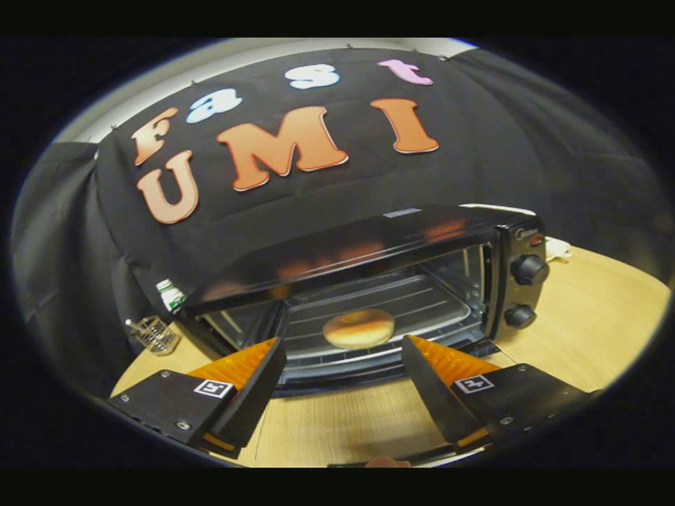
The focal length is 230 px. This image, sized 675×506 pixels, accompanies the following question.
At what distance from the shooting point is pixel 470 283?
0.670ft

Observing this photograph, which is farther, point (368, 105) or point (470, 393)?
point (368, 105)

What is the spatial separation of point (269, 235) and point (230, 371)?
752 millimetres

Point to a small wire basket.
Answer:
(155, 334)

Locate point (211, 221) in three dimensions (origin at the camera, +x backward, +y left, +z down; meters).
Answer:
(-0.785, 0.483, -0.146)

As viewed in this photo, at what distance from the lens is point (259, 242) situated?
81.4 cm

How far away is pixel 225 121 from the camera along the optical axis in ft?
2.142

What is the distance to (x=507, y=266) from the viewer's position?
0.521 feet

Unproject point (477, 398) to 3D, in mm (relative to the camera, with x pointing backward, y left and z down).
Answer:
(-56, -53, 62)

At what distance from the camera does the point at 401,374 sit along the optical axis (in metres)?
0.216

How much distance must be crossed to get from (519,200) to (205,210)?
1.285 m

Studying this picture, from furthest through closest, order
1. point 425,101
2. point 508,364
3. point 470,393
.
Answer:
1. point 425,101
2. point 508,364
3. point 470,393

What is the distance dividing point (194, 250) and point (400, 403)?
0.938 m

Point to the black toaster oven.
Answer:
[378,281]

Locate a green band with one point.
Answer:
(176, 301)

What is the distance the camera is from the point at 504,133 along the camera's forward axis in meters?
0.628

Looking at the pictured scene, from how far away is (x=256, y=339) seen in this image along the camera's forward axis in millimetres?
269

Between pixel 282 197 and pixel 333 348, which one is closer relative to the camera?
pixel 333 348

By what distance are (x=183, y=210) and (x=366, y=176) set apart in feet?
2.383

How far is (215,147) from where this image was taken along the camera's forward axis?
0.689 meters

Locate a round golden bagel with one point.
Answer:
(358, 328)
